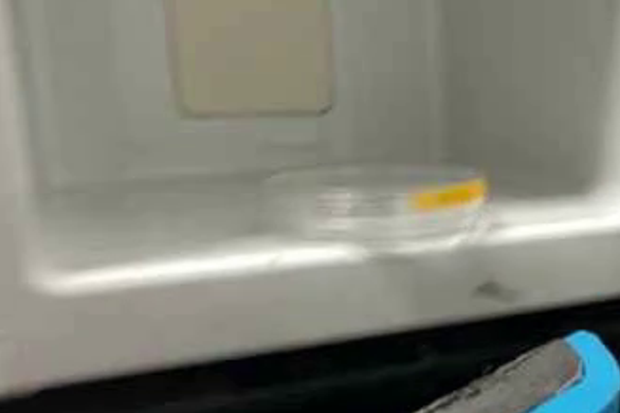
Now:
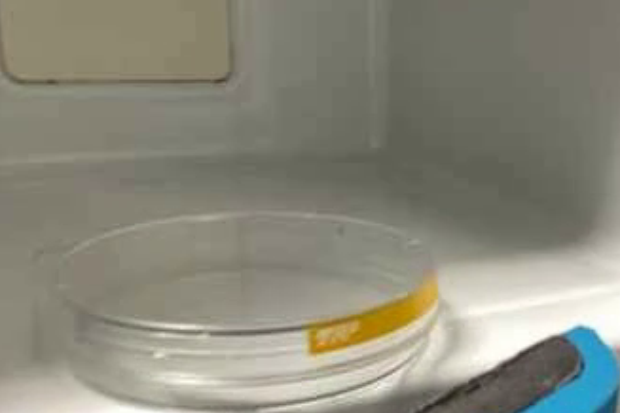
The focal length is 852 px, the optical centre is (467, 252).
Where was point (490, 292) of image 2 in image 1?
[520, 212]
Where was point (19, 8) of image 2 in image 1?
[188, 58]
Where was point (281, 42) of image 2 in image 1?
[369, 79]
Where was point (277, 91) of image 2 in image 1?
[366, 115]
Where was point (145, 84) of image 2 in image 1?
[272, 111]
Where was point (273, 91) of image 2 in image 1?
[363, 115]
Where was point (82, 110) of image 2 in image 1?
[228, 131]
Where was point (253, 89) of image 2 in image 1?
[348, 114]
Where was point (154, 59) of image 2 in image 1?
[279, 93]
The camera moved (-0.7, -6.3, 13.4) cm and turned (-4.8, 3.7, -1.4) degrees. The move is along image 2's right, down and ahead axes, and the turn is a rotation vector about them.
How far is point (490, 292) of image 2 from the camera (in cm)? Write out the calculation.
In image 1: (520, 212)
Lens distortion: small
With the camera's turn undone = (520, 212) rotated by (4.8, -3.7, 1.4) degrees = (467, 141)
Shift in y = 141 − 292 = -151 px
Pixels from centre = 141 − 252 = -111 px
Depth = (focal length × move down − pixels from centre × move ahead) / shift = (852 × (-6.3) − (-111) × 13.4) / (-151) = (-5367.6 − (-1487.4)) / (-151) = -3880.2 / (-151) = 25.7 cm
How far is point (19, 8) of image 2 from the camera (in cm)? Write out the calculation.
In image 1: (188, 58)
Lens distortion: small
With the camera's turn undone = (188, 58) rotated by (4.8, -3.7, 1.4) degrees = (124, -32)
Shift in x = 124 − 19 = 105 px
Pixels from centre = 124 − 467 = -343 px
Depth = (focal length × move right − pixels from centre × move ahead) / shift = (852 × (-0.7) − (-343) × 13.4) / 105 = (-596.4 − (-4596.2)) / 105 = 3999.8 / 105 = 38.1 cm
